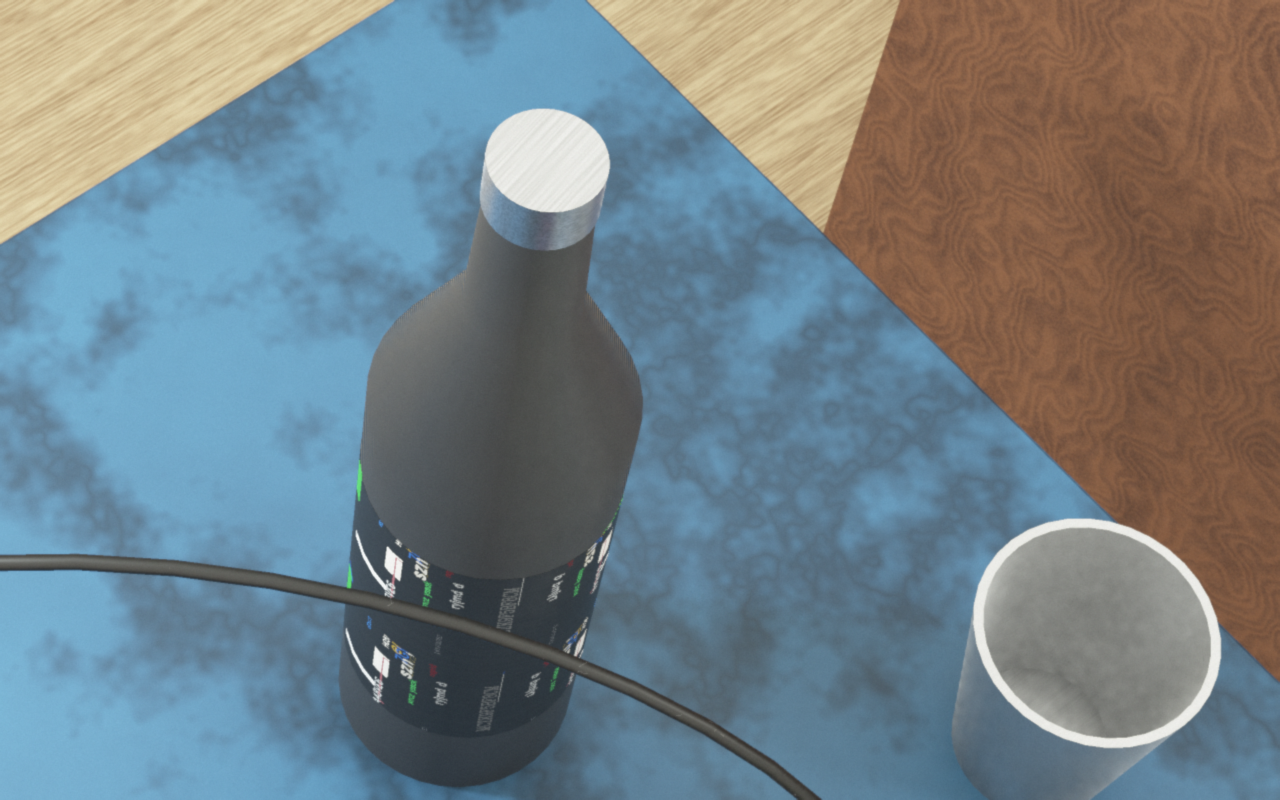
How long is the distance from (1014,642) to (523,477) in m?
0.256

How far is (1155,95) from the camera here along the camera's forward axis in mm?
1408

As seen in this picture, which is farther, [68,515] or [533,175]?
[68,515]

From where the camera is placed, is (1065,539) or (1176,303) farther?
(1176,303)

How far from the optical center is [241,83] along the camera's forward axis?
1.951 metres

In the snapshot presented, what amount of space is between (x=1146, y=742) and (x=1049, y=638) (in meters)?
0.089

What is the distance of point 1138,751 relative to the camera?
0.919 metres

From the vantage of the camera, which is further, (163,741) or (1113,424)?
(1113,424)

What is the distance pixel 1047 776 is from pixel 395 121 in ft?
1.118

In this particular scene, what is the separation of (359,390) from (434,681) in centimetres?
16.4

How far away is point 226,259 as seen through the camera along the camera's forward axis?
105.3 centimetres

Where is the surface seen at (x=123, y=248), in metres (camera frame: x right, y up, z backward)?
(-0.180, 0.053, -1.050)

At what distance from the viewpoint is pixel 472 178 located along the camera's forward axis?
1.083 m

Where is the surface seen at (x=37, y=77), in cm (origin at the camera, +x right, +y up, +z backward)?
(-38.6, 20.7, -193.3)

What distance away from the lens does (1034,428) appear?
1.654 meters

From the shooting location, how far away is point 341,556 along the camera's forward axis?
1.001 m

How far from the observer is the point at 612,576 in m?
1.010

